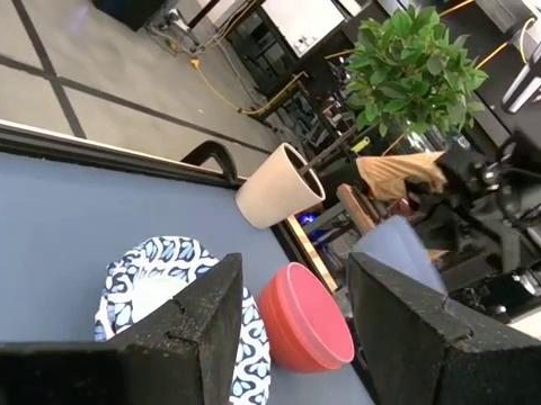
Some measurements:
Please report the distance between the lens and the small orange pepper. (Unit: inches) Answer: Not in view.
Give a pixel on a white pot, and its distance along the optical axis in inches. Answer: x=276, y=185, 26.3 inches
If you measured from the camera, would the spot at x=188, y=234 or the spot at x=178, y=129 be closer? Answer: spot at x=188, y=234
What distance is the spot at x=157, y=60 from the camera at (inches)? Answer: 142.2
